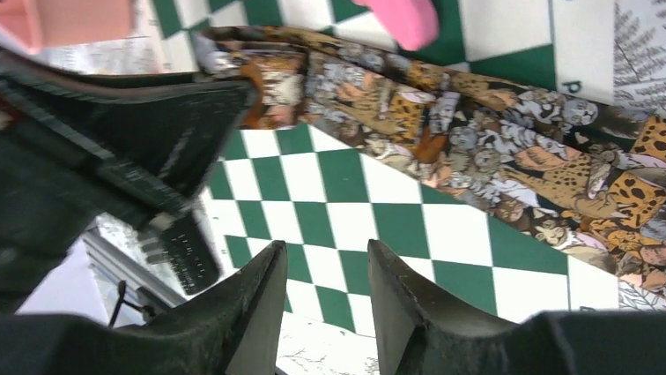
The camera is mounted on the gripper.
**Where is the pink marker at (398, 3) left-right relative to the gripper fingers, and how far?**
3.2 cm to the right to line up with the pink marker at (398, 3).

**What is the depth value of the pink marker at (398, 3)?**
Maybe 17.0 cm.

